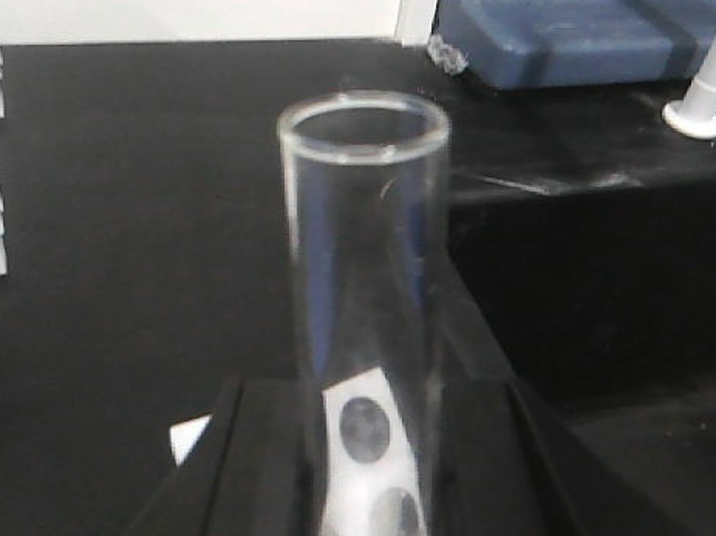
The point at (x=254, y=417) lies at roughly 10.4 cm from the camera.
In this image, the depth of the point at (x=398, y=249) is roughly 9.1 cm.
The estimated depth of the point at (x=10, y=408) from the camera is 33.0 cm.
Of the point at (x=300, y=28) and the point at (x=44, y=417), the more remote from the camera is the point at (x=300, y=28).
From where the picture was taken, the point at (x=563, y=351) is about 62.3 cm away.
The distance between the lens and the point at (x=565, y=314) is 58.9 cm.
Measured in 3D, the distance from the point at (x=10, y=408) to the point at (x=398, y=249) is 28.9 cm.
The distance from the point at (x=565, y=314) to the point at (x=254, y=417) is 51.5 cm.
